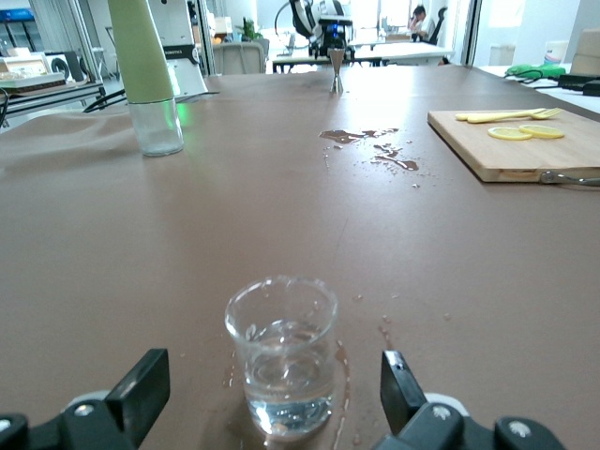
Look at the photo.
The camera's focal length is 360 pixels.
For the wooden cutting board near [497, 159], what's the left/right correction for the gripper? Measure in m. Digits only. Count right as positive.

0.247

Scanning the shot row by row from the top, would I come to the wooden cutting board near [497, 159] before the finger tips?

yes

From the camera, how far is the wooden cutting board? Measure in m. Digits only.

0.431

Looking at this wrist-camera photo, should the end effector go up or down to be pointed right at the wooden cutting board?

up

